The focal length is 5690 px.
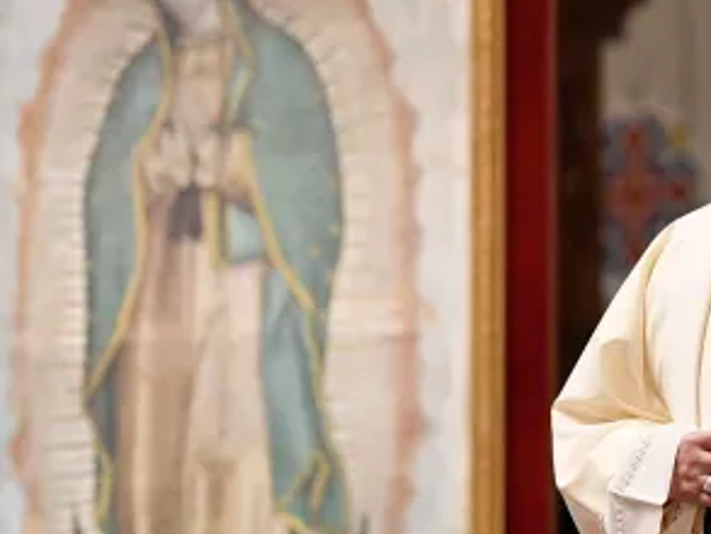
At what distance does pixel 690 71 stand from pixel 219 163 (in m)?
1.38

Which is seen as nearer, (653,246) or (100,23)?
(653,246)

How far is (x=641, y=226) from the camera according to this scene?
42.4 feet

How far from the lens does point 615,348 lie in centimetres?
893

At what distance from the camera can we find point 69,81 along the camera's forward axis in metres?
14.0

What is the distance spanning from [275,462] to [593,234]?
3.45 feet

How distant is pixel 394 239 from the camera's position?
13361 mm

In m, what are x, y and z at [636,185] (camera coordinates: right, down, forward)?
(0.64, -0.19, 12.97)

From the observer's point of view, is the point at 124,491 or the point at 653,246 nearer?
the point at 653,246

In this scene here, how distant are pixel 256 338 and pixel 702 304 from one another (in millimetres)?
4942

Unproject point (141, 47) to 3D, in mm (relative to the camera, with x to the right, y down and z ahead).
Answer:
(-519, -534, 13868)

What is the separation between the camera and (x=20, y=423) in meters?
13.9

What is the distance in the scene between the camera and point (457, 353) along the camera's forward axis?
43.2ft

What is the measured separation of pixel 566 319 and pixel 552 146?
1.30 ft

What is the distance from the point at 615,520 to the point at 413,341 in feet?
16.2

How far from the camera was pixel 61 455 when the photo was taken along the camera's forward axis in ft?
45.5

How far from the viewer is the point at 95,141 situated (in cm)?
1391

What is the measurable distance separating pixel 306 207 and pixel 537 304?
77cm

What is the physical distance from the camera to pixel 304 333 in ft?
44.4

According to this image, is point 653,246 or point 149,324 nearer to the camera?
point 653,246

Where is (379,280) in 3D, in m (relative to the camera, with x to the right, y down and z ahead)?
(0.06, 0.03, 13.39)
